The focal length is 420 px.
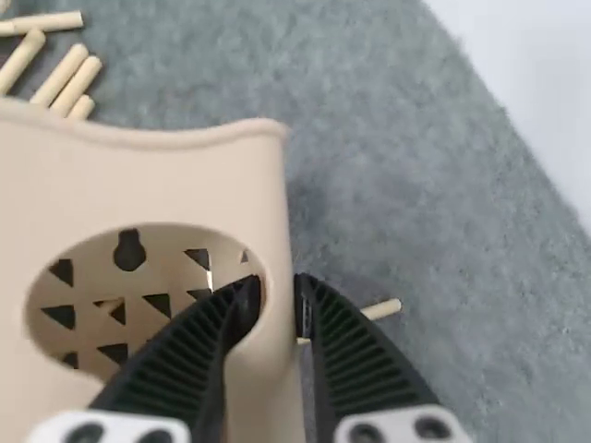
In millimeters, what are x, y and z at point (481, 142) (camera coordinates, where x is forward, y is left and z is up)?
(253, -114, 45)

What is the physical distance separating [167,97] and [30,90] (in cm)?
5.6

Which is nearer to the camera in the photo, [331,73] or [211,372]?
[211,372]

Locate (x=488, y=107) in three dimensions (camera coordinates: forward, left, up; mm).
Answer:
(255, -118, 67)

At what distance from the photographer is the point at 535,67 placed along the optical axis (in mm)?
220

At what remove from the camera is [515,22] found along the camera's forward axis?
0.214 metres

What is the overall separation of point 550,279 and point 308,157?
17.3cm

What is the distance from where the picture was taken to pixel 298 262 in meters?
0.208

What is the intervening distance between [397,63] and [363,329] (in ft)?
0.610

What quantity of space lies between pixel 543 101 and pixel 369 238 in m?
0.119

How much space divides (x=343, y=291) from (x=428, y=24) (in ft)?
0.542

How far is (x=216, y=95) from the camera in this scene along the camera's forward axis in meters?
0.204

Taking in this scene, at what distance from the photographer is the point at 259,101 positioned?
0.693 ft

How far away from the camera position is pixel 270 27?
21.9 cm

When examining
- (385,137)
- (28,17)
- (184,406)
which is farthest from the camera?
(385,137)

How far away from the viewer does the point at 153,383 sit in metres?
0.086

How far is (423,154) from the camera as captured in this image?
240mm

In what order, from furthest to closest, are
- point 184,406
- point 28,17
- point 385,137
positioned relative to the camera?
point 385,137 > point 28,17 > point 184,406

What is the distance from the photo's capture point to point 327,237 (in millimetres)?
216

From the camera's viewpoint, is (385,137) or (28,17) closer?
(28,17)

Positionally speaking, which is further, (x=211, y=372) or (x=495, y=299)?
(x=495, y=299)

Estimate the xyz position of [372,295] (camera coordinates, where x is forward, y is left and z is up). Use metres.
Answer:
(0.220, -0.042, -0.041)

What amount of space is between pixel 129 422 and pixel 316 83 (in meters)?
0.189
